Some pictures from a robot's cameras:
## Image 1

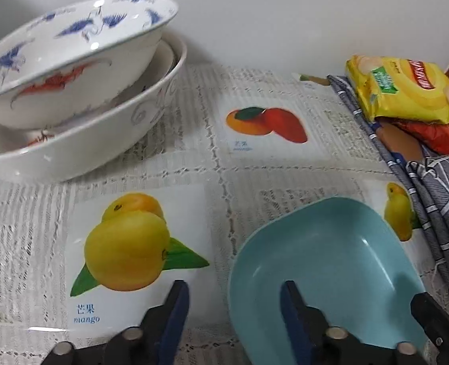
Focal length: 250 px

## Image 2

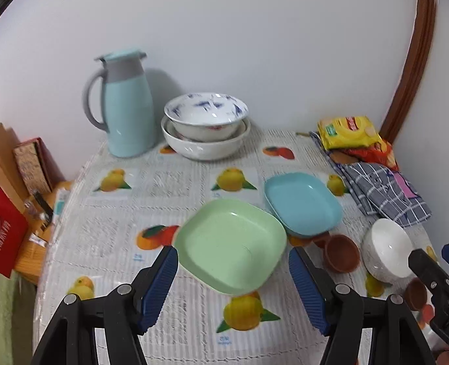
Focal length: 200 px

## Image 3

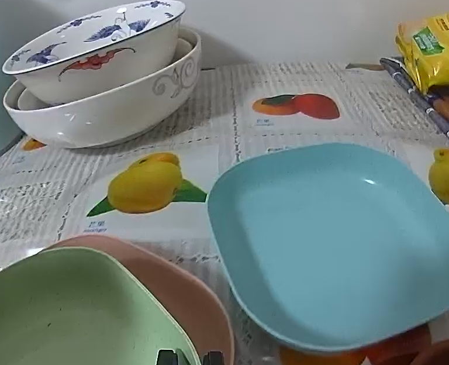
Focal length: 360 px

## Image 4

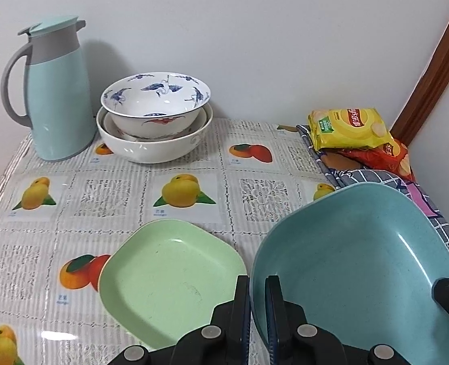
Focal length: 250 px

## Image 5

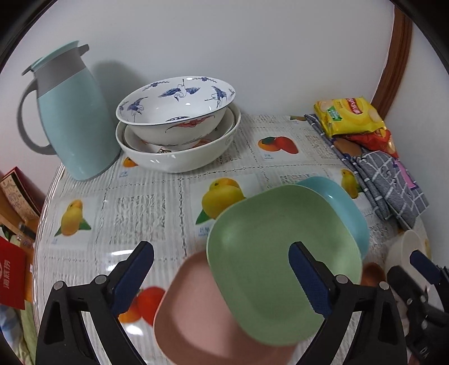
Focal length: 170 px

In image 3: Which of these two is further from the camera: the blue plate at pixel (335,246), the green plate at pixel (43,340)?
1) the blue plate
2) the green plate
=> 1
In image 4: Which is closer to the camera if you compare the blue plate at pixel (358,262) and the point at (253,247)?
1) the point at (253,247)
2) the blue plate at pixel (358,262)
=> 2
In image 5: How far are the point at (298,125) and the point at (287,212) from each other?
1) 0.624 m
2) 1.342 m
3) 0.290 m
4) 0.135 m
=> 3
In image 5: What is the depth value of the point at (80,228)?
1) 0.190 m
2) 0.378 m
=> 1
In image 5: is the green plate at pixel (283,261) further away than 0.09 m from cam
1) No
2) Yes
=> 2
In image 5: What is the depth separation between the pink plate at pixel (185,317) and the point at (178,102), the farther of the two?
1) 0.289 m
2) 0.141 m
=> 2
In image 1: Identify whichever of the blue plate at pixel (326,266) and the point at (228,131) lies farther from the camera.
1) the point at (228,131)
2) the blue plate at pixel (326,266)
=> 1
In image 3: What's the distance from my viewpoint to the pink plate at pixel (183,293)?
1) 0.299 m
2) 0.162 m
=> 2
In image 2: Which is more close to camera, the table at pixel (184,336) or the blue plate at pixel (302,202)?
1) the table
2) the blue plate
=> 1
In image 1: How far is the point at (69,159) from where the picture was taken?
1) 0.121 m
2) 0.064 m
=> 1
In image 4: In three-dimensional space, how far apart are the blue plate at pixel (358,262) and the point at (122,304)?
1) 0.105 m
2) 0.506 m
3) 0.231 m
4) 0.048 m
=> 3
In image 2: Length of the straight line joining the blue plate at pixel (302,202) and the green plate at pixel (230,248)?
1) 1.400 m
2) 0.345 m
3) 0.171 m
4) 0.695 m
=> 3
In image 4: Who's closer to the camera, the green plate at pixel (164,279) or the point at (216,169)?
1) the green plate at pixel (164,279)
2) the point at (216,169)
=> 1
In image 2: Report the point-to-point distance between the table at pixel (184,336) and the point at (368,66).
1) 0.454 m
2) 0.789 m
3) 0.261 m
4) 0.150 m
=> 2
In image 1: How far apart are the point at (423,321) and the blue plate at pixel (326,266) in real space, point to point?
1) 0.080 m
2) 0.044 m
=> 1
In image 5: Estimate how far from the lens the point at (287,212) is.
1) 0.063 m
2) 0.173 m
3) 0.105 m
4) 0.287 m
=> 2
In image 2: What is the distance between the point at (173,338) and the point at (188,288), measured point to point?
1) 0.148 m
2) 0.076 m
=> 2
